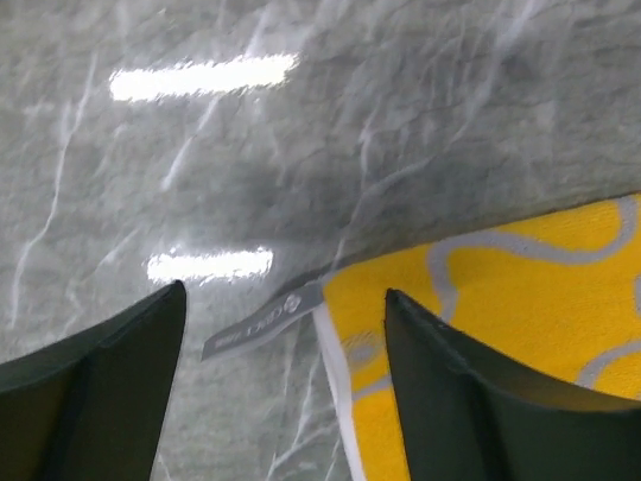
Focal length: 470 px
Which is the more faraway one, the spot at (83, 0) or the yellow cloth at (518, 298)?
the yellow cloth at (518, 298)
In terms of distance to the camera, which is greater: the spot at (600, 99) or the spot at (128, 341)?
the spot at (600, 99)
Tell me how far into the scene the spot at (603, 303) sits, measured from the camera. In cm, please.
20.0 centimeters
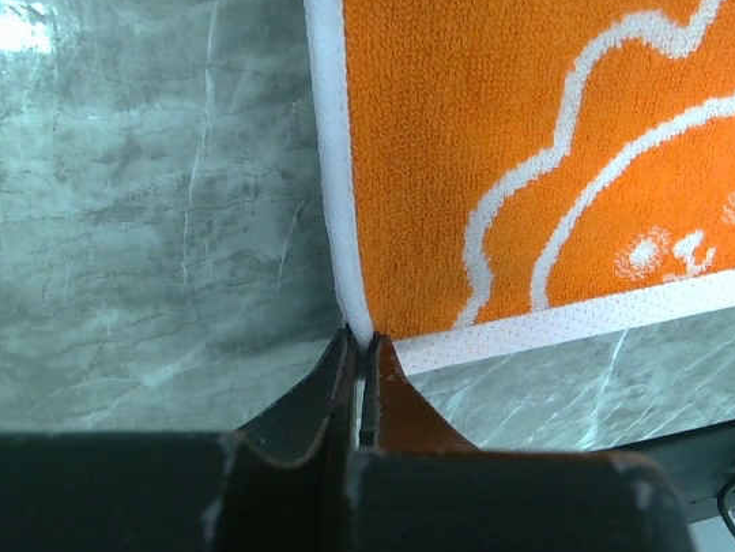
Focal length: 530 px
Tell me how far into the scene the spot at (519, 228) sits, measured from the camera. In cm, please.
14.1 centimeters
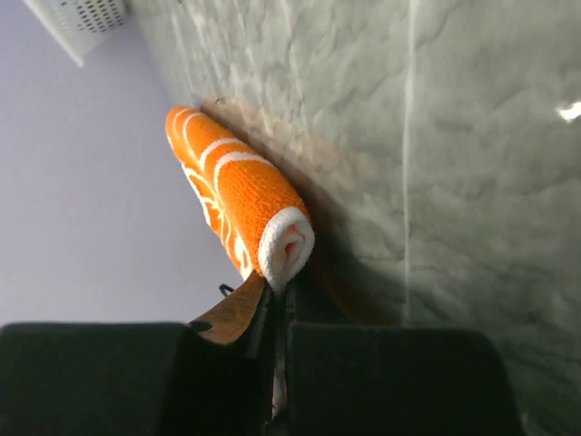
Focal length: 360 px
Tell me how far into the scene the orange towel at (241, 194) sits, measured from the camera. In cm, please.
12.5 centimeters
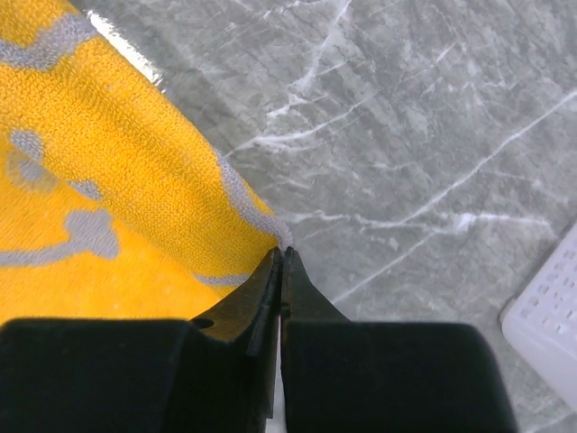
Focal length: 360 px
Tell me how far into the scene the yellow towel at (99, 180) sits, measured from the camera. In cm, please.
12.8 centimeters
